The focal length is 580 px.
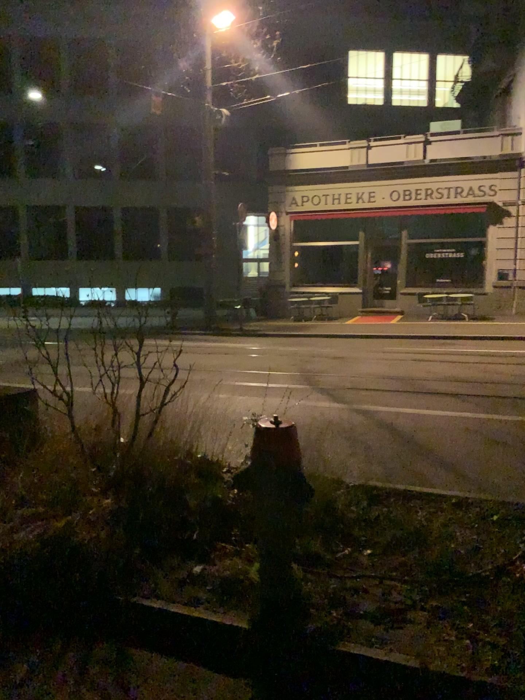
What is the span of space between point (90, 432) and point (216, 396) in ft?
2.86

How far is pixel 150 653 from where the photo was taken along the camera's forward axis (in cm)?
233

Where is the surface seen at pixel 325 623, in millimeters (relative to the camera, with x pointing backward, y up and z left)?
(-2320, -1118, -255)

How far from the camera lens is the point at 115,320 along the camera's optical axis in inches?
137

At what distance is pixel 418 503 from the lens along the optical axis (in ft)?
10.7

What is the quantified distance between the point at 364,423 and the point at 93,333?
1734 millimetres

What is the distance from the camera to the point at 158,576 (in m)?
2.70

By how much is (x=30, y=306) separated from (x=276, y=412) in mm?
1547

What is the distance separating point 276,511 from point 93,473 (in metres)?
1.48

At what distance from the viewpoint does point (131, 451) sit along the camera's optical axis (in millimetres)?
3537

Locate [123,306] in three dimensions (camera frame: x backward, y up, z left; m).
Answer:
(-3.40, 0.21, 0.81)

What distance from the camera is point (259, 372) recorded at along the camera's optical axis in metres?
3.62

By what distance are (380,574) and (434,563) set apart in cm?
27

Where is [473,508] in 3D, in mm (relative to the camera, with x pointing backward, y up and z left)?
(-3145, -897, -1141)

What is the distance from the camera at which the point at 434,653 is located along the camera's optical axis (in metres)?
2.15

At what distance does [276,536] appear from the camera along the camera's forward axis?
8.02ft

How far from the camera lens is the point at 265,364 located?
3.59m
